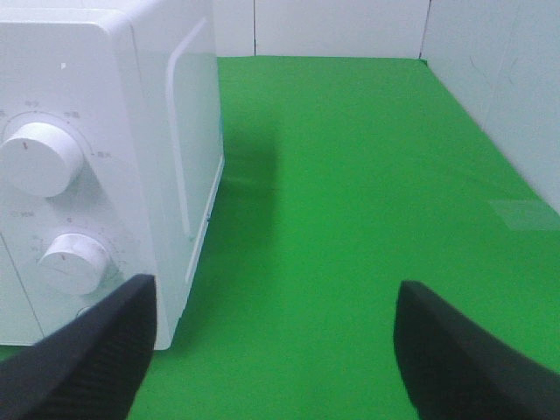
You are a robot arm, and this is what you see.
forward distance from the jaw tips along the gripper's axis to the microwave at pixel <105, 131> - 134 mm
end effector lateral offset to the microwave at pixel <105, 131> - left: 92 mm
